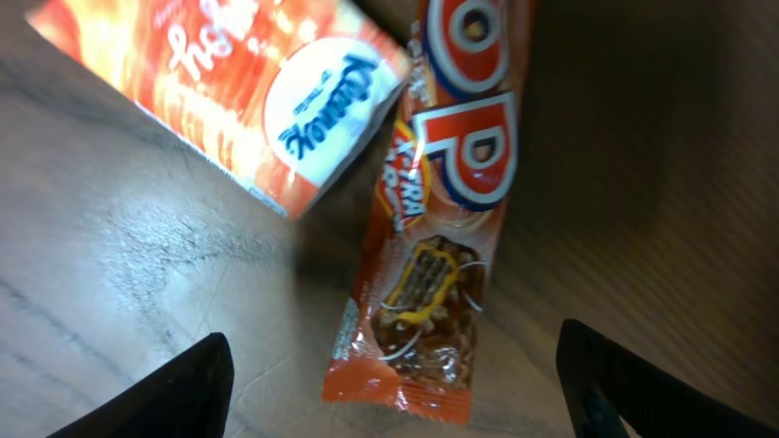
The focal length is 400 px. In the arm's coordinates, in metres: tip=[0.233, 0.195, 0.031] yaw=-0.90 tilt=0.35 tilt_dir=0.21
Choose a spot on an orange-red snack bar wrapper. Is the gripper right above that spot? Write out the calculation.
Orange-red snack bar wrapper: at (402, 365)
Going straight down, the gripper lands at: (372, 324)
Error right in the image ≈ 0.009 m
Error up in the image ≈ -0.014 m
Image right, in the arm's axes = (cos(yaw), sin(yaw)) = (cos(-0.90), sin(-0.90)) = (0.622, -0.783)
Image up, in the arm's axes = (-sin(yaw), cos(yaw)) = (0.783, 0.622)
Move = error right · image right + error up · image up = 0.009 · (0.622, -0.783) + (-0.014) · (0.783, 0.622) = (-0.005, -0.016) m
New position = tip + move = (0.233, 0.195) + (-0.005, -0.016) = (0.228, 0.179) m
Length of the move = √((-0.005)² + (-0.016)²) = 0.017 m
Lined up (within 0.02 m)? 0.017 < 0.02, so yes
